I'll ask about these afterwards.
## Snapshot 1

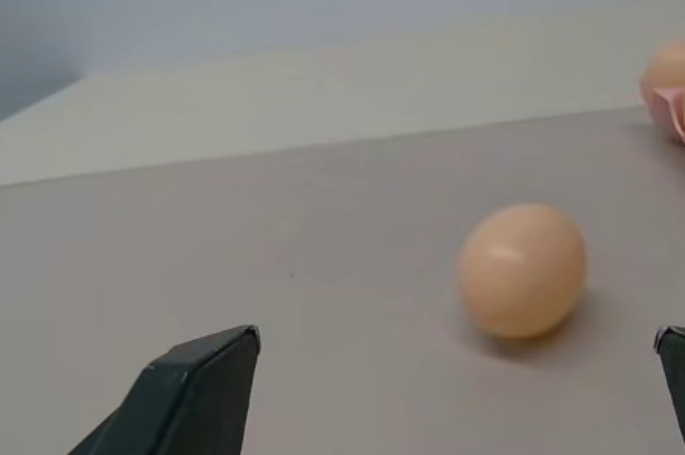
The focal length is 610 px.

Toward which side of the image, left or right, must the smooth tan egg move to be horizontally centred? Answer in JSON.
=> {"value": "left"}
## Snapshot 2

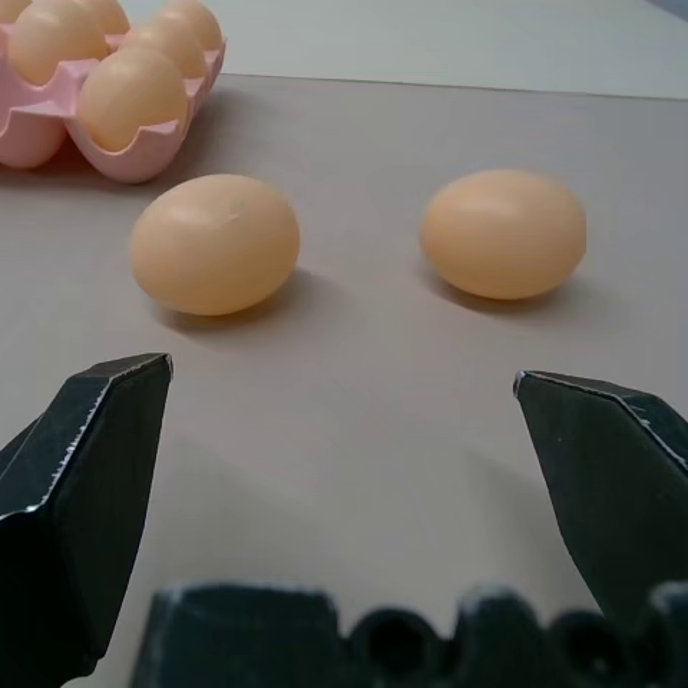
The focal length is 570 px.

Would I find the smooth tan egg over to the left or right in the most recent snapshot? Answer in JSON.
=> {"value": "left"}
